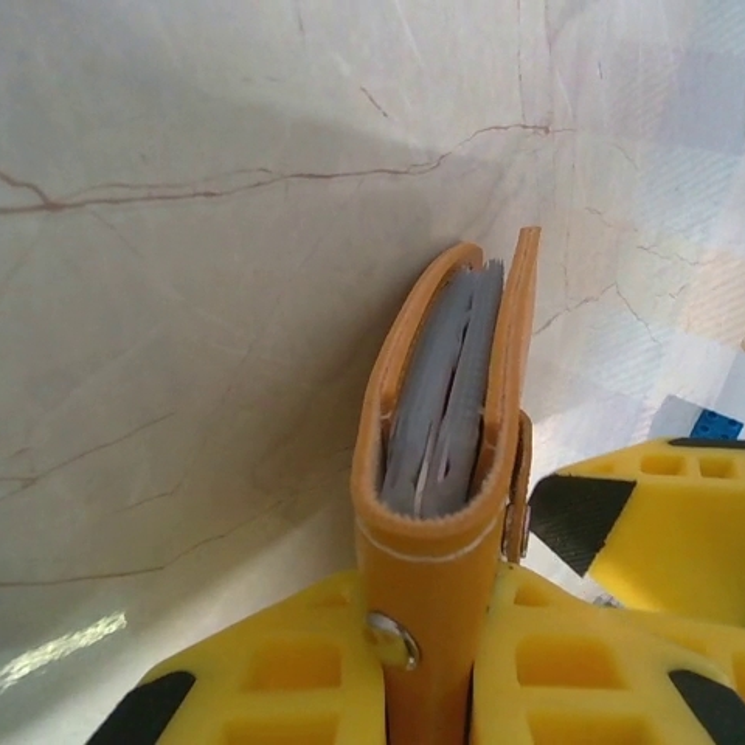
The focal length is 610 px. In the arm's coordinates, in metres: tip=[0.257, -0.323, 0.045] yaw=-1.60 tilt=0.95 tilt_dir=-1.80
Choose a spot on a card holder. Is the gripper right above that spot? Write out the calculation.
Card holder: pixel (441, 404)
Where the gripper would land: (298, 522)
Error right in the image ≈ 0.004 m
Error up in the image ≈ 0.036 m
Image right, in the arm's axes = (cos(yaw), sin(yaw)) = (cos(-1.60), sin(-1.60)) = (-0.029, -1.000)
Image up, in the arm's axes = (-sin(yaw), cos(yaw)) = (1.000, -0.029)
Move = error right * image right + error up * image up = 0.004 * (-0.029, -1.000) + 0.036 * (1.000, -0.029) = (0.036, -0.005) m
Goal = tip + move = (0.257, -0.323) + (0.036, -0.005) = (0.293, -0.328) m
Length of the move = sqrt(0.036^2 + (-0.005)^2) = 0.036 m
Lined up (within 0.02 m)? 0.036 >= 0.02, so no
